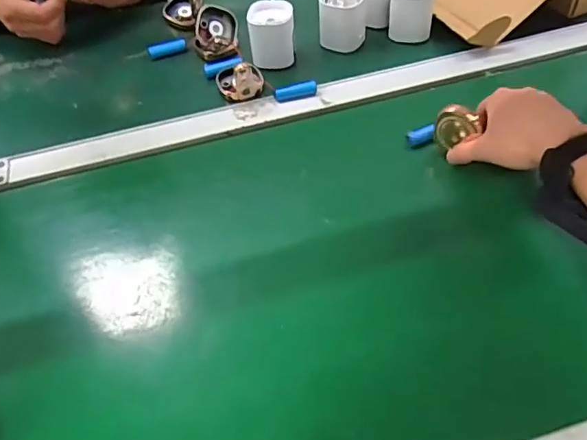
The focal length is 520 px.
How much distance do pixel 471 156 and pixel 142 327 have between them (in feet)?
1.141

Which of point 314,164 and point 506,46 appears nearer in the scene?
point 314,164

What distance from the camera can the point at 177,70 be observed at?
28.78 inches

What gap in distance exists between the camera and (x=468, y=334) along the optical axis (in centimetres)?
46.5

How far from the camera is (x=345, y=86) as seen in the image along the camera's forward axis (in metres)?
0.641

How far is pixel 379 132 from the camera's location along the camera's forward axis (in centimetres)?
56.0

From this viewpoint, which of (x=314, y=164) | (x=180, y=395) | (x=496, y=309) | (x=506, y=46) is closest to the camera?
(x=180, y=395)

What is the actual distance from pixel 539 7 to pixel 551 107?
0.286 meters

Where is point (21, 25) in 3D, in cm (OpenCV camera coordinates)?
(-36.4, -26.1, 70.2)

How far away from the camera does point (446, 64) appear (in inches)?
25.95

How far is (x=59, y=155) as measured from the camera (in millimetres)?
590

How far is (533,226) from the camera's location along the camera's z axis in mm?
478

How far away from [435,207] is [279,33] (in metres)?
0.305

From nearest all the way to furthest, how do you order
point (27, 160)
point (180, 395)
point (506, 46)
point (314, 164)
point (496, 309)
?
point (180, 395), point (496, 309), point (314, 164), point (27, 160), point (506, 46)

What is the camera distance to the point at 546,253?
461 millimetres

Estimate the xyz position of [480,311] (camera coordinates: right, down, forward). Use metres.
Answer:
(0.170, 0.083, 0.467)

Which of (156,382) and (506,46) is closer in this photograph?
(156,382)

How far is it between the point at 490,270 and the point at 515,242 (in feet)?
0.113

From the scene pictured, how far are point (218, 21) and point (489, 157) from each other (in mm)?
414

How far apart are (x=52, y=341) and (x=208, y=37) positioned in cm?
43.6

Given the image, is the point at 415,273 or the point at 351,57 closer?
the point at 415,273

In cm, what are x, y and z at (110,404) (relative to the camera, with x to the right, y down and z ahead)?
(-14.7, 14.7, 41.3)

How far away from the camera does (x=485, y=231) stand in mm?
492
